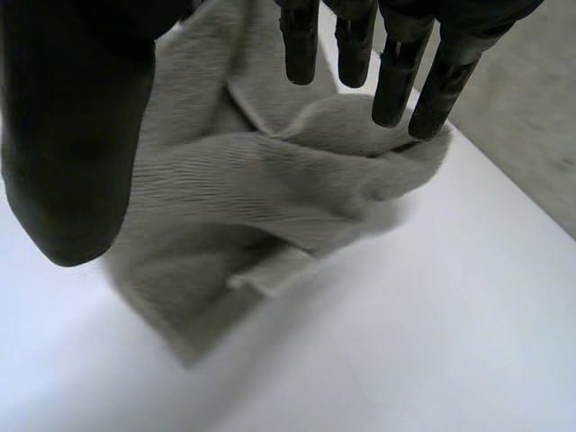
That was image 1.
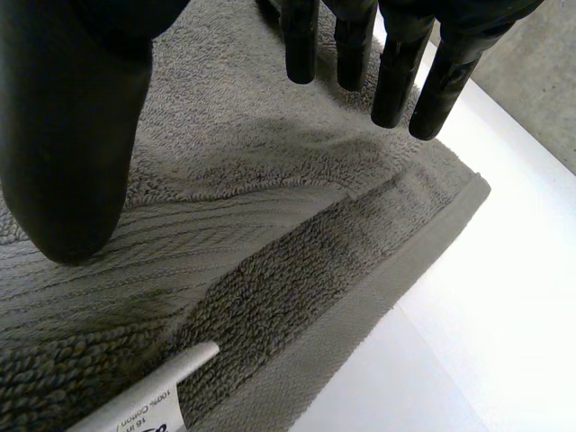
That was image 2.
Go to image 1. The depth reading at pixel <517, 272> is 17 inches.
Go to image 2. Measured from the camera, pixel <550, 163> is 20 inches away.
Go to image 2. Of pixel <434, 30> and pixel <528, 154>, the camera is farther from pixel <434, 30>.
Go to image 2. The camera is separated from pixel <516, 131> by 21 inches.
